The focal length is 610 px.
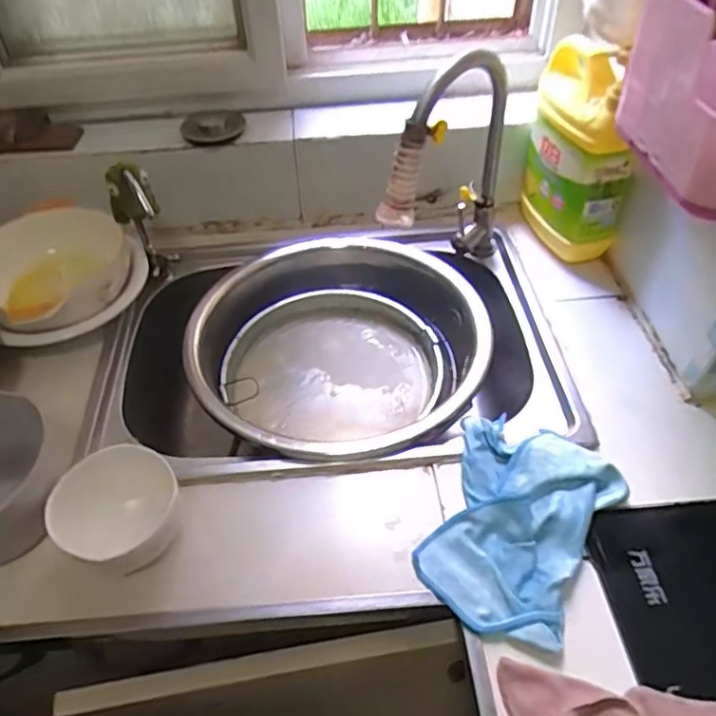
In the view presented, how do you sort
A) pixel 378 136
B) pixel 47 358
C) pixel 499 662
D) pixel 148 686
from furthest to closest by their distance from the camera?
pixel 378 136 → pixel 47 358 → pixel 148 686 → pixel 499 662

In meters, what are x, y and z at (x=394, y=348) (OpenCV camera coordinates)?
(0.045, -0.013, 0.756)

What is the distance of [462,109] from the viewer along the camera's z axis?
813 mm

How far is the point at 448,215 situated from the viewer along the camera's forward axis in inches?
33.22

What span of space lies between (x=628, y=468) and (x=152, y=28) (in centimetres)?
76.7

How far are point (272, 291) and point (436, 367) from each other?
0.762 feet

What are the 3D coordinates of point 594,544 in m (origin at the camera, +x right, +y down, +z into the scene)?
(0.202, 0.159, 0.531)

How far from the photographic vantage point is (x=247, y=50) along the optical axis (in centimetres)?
76.8

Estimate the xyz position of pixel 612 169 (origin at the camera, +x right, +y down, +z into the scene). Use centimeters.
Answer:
(26.7, -19.9, 64.6)

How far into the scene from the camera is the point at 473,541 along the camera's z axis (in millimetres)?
530

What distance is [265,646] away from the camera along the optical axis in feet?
1.787

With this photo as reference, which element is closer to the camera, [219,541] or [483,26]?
[219,541]

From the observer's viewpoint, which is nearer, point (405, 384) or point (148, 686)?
point (148, 686)

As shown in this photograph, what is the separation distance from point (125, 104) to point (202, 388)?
0.400m

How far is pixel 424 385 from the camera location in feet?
2.354

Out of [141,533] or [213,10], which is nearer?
[141,533]

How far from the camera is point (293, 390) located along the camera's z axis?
718 millimetres

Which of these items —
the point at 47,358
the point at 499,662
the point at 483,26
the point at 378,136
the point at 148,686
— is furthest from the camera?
the point at 483,26

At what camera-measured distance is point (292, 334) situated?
77.4cm

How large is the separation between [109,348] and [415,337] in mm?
362

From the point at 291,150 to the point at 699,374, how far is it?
0.522m

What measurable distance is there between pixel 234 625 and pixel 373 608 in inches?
4.62

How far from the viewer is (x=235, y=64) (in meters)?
0.753
